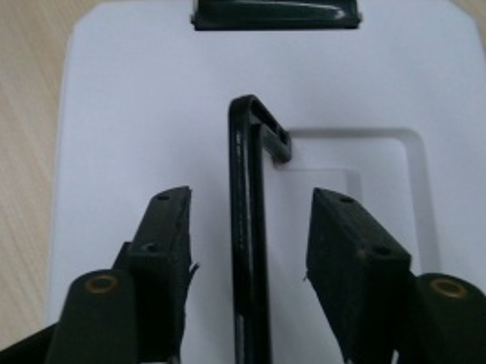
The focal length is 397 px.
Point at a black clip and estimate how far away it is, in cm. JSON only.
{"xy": [275, 9], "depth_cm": 16.3}
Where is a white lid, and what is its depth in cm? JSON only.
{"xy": [135, 108], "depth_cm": 15.5}
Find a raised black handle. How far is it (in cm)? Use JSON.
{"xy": [244, 244], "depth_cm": 10.5}
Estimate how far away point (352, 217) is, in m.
0.082
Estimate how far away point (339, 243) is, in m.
0.080
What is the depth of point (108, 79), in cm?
15.8
